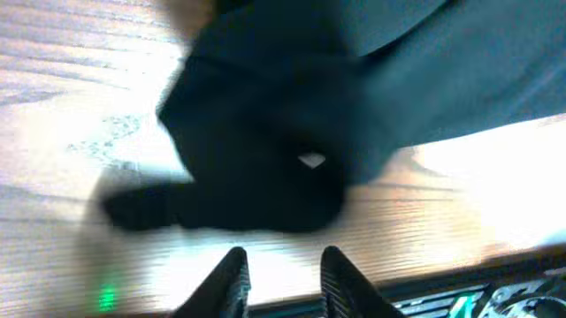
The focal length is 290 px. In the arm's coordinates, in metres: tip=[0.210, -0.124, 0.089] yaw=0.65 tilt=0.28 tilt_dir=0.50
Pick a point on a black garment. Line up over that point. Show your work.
Black garment: at (345, 79)
Going straight down, the gripper lands at: (239, 139)
Error right in the image: about 0.068 m
Error up in the image: about 0.034 m
Image right, in the arm's axes = (cos(yaw), sin(yaw)) = (cos(0.65), sin(0.65)) = (0.796, 0.605)
Image up, in the arm's axes = (-sin(yaw), cos(yaw)) = (-0.605, 0.796)
Move = error right * image right + error up * image up = 0.068 * (0.796, 0.605) + 0.034 * (-0.605, 0.796) = (0.034, 0.068) m
Goal = tip + move = (0.210, -0.124) + (0.034, 0.068) = (0.244, -0.056) m
Distance to move = sqrt(0.034^2 + 0.068^2) = 0.076 m
Lined up before moving (within 0.02 m)? 0.076 >= 0.02, so no
